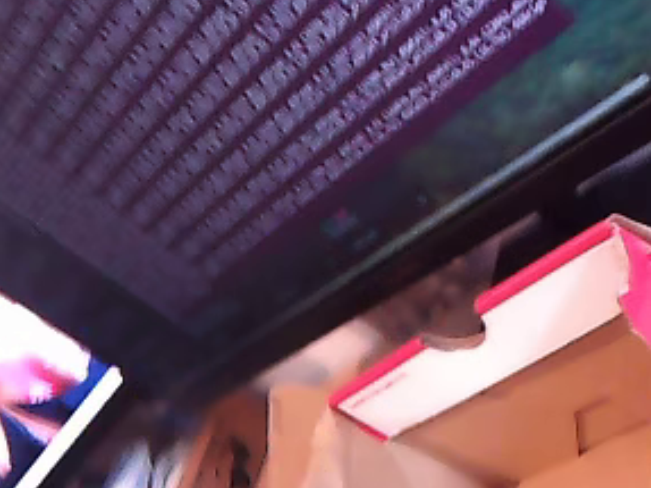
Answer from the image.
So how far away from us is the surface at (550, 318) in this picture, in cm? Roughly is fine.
41 cm
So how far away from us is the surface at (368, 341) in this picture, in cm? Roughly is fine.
79 cm
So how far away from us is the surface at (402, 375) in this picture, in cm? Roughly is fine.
47 cm
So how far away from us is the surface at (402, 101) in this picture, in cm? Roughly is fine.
44 cm
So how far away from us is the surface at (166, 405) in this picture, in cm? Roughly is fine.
72 cm
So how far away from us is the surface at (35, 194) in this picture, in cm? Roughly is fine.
60 cm
